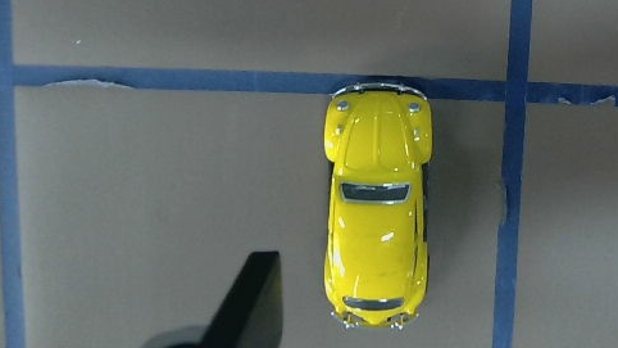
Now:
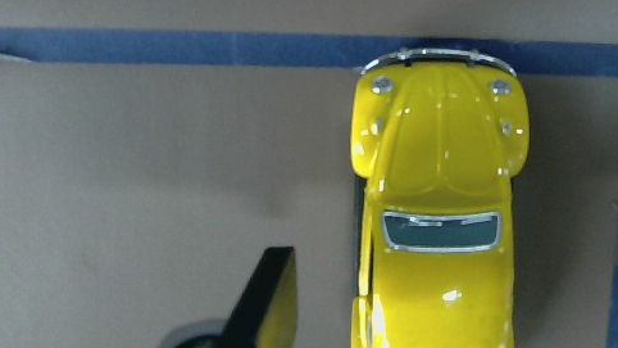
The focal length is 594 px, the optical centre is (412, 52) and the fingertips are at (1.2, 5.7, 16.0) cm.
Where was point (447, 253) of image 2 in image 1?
[377, 205]
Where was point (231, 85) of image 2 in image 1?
[253, 104]
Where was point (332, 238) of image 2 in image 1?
[315, 200]
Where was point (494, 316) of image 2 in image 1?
[404, 243]
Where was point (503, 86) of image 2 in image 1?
[415, 106]
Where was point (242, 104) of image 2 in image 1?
[260, 116]
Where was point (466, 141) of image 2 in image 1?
[391, 140]
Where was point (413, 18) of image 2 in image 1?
[365, 64]
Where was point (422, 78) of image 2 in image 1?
[367, 101]
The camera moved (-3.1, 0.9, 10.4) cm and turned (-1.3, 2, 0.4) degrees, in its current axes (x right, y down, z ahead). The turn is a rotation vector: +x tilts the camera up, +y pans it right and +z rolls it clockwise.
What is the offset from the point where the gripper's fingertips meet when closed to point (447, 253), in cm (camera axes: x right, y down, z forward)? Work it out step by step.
Same point in image 1: (377, 205)
Lens distortion: small
Corrected for the turn = (377, 205) rotated by (1.3, -2, -0.4) degrees = (357, 191)
Shift in x = 357 − 447 = -90 px
Pixels from centre = 357 − 412 = -55 px
Depth = (focal length × move right − pixels from centre × move ahead) ÷ shift = (594 × (-3.1) − (-55) × 10.4) ÷ (-90) = (-1841.4 − (-572)) ÷ (-90) = -1269.4 ÷ (-90) = 14.1 cm
Right of the camera = (x − centre x) × depth ÷ focal length = (447 − 412) × 14.1 ÷ 594 = 0.8 cm
Down from the camera = (y − centre y) × depth ÷ focal length = (253 − 52) × 14.1 ÷ 594 = 4.8 cm
From the fingertips = (right, down, depth) − fingertips = (0.8, 4.8, 14.1) − (1.2, 5.7, 16.0) = (-0.4, -0.9, -1.9) cm
If I closed now, would that point be between the fingertips? maybe
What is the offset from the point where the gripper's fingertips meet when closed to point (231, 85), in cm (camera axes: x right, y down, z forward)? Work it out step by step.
Same point in image 1: (253, 104)
Lens distortion: small
Corrected for the turn = (253, 104) rotated by (1.3, -2, -0.4) degrees = (231, 92)
Shift in y = 92 − 85 = 7 px, too small to triangulate
Depth ≈ 17.3 cm
Right of the camera = (x − centre x) × depth ÷ focal length = (231 − 412) × 17.3 ÷ 594 = -5.3 cm
Down from the camera = (y − centre y) × depth ÷ focal length = (85 − 52) × 17.3 ÷ 594 = 1.0 cm
From the fingertips = (right, down, depth) − fingertips = (-5.3, 1.0, 17.3) − (1.2, 5.7, 16.0) = (-6.5, -4.7, 1.3) cm
If I closed now, would that point be between the fingertips? no
